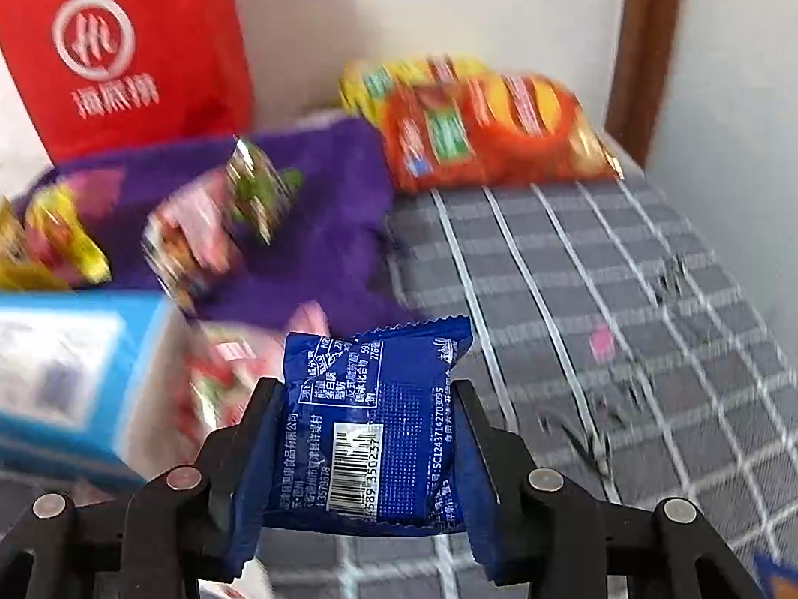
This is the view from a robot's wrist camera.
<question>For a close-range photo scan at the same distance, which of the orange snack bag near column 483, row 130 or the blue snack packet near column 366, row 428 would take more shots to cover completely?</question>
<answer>the orange snack bag</answer>
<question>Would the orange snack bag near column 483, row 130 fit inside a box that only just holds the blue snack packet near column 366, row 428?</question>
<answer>no</answer>
